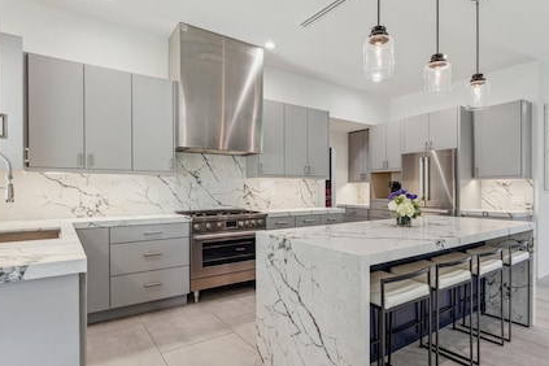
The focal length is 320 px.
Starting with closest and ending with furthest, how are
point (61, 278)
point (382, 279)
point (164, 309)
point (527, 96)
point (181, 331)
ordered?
1. point (61, 278)
2. point (382, 279)
3. point (181, 331)
4. point (164, 309)
5. point (527, 96)

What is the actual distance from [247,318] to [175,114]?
84.4 inches

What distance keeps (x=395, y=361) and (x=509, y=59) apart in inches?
156

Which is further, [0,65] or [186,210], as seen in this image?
[186,210]

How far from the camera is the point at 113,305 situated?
3002 millimetres

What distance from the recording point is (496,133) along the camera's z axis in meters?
3.96

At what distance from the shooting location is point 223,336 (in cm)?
261

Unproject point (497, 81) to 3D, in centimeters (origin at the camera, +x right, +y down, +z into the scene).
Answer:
(313, -142, 421)

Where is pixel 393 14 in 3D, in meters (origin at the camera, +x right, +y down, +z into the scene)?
(1.16, -1.60, 3.04)

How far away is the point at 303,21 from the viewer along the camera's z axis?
10.8 ft

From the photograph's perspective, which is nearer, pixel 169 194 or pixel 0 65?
pixel 0 65

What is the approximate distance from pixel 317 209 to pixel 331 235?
2.41 meters

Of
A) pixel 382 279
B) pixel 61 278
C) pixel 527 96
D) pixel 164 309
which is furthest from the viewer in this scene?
pixel 527 96

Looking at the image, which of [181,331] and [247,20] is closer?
[181,331]

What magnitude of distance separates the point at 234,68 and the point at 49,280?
117 inches

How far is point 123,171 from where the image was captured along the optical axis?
3313 mm

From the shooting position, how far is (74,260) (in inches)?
50.2

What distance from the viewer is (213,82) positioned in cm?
361

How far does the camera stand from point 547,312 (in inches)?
108

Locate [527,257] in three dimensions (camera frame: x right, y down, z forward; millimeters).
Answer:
(2085, 614, 2395)

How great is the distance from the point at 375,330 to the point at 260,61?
10.3 feet

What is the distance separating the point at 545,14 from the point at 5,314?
432cm

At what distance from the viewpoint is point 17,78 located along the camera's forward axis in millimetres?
2811
